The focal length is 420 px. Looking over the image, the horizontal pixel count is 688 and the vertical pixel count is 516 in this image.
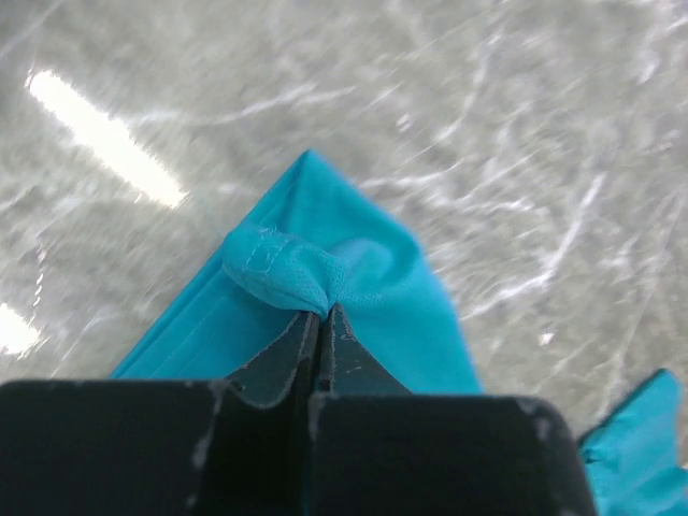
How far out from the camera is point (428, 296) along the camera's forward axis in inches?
8.79

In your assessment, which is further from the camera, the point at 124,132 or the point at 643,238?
the point at 643,238

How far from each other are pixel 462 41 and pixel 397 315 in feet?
0.532

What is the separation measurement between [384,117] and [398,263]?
78 millimetres

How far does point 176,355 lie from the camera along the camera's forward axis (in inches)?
7.14

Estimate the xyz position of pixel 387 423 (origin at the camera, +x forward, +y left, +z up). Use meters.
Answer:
(0.032, -0.003, -0.012)

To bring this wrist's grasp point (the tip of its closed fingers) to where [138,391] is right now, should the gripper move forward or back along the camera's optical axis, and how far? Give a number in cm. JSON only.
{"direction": "back", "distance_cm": 11.6}

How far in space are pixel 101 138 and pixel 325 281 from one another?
0.349 feet

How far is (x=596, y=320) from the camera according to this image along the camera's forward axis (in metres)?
0.310

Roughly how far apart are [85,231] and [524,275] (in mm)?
247

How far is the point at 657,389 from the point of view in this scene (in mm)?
342

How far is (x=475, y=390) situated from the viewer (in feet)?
0.839

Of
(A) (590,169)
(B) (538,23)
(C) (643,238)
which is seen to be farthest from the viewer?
(C) (643,238)

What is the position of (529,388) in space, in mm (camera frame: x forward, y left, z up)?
(283, -127, -87)

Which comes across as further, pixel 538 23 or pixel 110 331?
pixel 538 23

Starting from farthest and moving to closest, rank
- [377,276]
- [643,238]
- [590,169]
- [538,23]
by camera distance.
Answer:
[643,238] → [590,169] → [538,23] → [377,276]

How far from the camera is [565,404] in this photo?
0.987 ft

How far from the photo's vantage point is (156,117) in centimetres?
17.5

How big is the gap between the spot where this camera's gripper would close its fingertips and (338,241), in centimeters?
6.2

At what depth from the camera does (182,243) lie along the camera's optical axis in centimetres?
18.3

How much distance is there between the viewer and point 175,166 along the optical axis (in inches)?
7.06

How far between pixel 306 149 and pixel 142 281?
95mm

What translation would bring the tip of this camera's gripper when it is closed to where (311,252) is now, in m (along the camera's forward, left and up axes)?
(0.016, 0.006, 0.021)

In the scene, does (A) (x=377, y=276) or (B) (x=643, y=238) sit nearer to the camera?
(A) (x=377, y=276)

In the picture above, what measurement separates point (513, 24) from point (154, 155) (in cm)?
22.5

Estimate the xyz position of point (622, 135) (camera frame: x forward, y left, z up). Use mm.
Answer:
(310, -209, 93)

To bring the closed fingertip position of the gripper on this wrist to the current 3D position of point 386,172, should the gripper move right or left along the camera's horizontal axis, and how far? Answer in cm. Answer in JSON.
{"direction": "right", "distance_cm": 2.9}
